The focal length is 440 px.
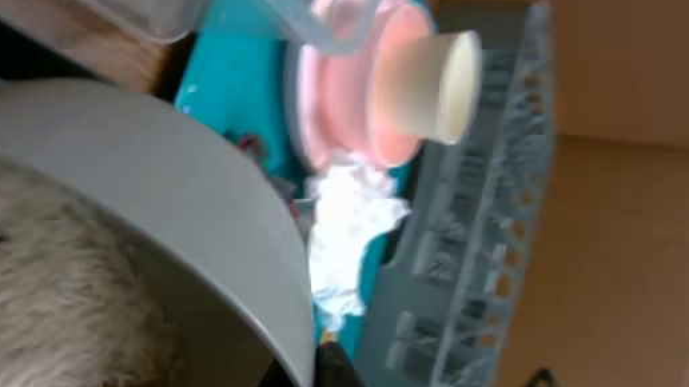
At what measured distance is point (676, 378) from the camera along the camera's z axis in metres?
0.96

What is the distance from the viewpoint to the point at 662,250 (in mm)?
1012

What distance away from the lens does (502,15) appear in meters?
0.47

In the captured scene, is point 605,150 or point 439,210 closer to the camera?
point 439,210

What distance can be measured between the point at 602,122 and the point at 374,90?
0.88 meters

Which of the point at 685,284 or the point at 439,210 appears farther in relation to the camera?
the point at 685,284

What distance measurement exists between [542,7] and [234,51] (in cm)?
38.5

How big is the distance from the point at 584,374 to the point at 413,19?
1.03m

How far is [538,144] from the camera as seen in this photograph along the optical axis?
2.714ft

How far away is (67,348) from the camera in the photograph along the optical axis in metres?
0.12

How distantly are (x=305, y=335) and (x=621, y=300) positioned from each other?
116.6cm

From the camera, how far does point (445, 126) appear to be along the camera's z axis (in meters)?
0.30

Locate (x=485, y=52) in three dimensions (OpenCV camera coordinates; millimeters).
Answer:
(148, -149, 473)

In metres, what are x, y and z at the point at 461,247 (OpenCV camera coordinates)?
(0.116, 0.054, 0.441)

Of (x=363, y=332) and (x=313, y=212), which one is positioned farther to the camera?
(x=363, y=332)

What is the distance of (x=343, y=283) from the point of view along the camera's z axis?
34.8 centimetres

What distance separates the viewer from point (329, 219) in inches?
12.10
